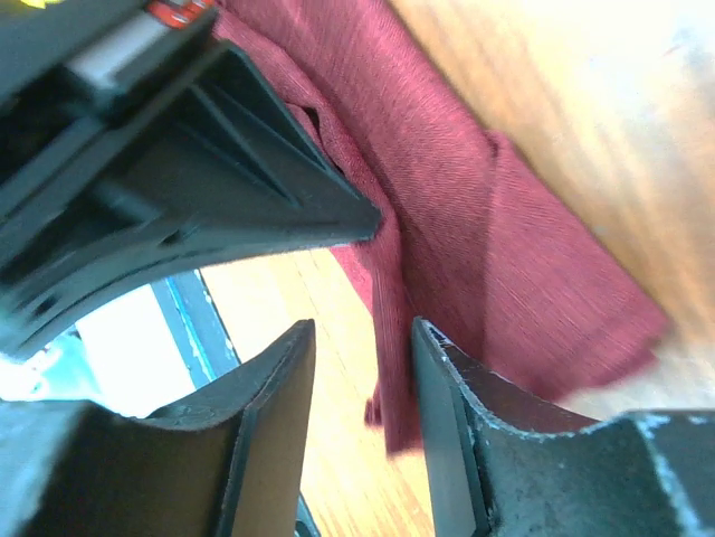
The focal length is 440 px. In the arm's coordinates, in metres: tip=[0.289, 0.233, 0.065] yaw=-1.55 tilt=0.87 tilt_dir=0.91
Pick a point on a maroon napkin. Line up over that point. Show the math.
Maroon napkin: pixel (477, 252)
Going straight down, the gripper lands at: (444, 286)
Gap right in the image: about 0.013 m
Gap up in the image: about 0.018 m
Image right, in the arm's axes = (cos(yaw), sin(yaw)) = (cos(-1.55), sin(-1.55)) = (0.021, -1.000)
Image up, in the arm's axes = (-sin(yaw), cos(yaw)) = (1.000, 0.021)
Move = gap right * image right + gap up * image up = 0.013 * (0.021, -1.000) + 0.018 * (1.000, 0.021) = (0.018, -0.013) m
New position = tip + move = (0.289, 0.233) + (0.018, -0.013) = (0.307, 0.220) m
Length of the move = sqrt(0.018^2 + (-0.013)^2) = 0.022 m
Lined up before the move (within 0.02 m)? 0.022 >= 0.02, so no
